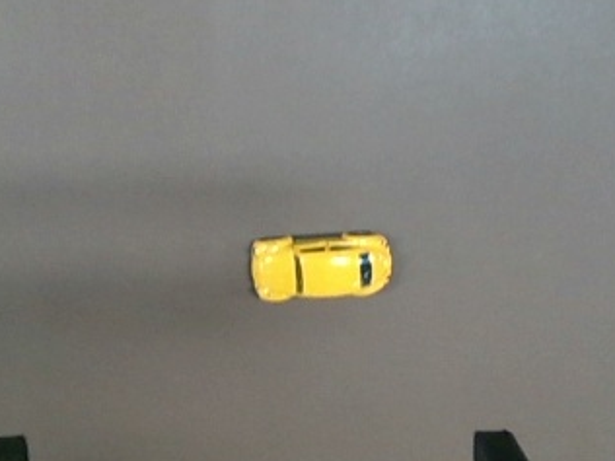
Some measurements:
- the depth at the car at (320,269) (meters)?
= 0.554
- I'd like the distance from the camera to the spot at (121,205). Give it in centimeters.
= 59.0
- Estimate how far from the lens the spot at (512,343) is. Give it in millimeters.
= 599
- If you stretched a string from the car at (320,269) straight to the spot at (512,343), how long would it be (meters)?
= 0.169
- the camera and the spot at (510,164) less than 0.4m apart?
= no
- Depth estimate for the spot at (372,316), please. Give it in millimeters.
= 599
